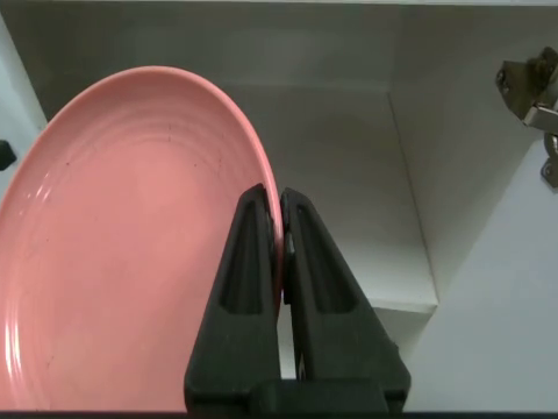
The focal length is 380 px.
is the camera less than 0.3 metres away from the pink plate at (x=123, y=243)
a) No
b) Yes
b
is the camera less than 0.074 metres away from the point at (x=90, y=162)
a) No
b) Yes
a
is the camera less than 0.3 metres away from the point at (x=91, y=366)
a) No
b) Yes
b
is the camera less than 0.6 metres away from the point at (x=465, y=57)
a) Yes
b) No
a
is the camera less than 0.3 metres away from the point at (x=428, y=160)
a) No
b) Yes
a
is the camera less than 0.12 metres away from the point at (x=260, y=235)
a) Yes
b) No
a
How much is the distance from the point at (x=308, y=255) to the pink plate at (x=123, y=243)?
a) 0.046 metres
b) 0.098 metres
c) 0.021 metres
b
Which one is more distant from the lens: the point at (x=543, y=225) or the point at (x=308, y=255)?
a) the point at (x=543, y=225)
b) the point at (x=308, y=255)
a
